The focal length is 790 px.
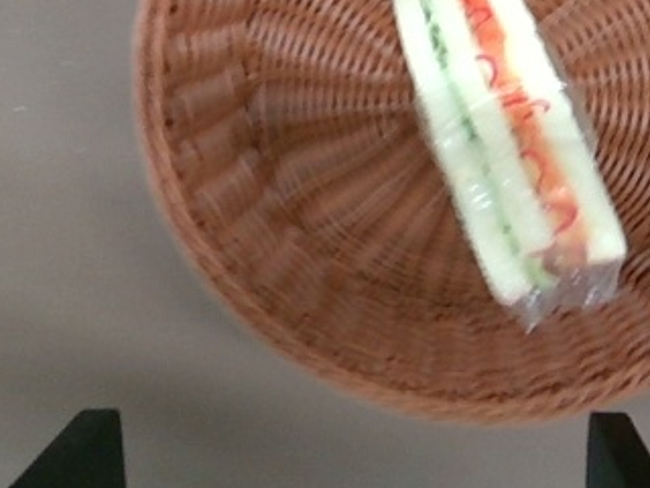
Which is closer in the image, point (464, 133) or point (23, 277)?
point (464, 133)

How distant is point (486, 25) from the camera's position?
0.288 metres

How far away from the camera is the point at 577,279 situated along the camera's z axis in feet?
0.844

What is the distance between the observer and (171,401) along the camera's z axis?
45.6cm

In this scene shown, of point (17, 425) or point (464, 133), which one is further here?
point (17, 425)

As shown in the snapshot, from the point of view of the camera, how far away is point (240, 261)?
36.9cm

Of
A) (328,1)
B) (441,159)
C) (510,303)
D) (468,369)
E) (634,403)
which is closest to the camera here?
(510,303)

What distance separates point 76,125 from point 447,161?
21.4 cm

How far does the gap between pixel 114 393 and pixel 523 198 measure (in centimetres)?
28.6

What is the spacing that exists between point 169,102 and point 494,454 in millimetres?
252

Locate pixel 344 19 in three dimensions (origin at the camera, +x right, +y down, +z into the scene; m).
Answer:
(0.009, -0.102, 0.351)

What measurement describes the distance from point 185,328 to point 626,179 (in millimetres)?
241

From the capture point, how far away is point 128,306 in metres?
0.440

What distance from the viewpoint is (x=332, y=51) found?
0.358 m

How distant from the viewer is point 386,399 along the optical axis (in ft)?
1.209

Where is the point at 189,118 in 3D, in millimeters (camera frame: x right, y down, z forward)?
(-59, -56, 354)

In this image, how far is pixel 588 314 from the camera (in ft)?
1.216

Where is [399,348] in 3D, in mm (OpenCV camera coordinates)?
(36, 50, 382)

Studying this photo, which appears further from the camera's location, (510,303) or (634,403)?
(634,403)

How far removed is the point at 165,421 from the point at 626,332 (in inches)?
10.08

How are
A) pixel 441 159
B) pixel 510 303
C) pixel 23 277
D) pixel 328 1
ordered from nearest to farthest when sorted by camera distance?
pixel 510 303
pixel 441 159
pixel 328 1
pixel 23 277

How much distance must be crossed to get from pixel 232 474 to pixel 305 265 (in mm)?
148

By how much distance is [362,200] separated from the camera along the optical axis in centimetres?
38.3
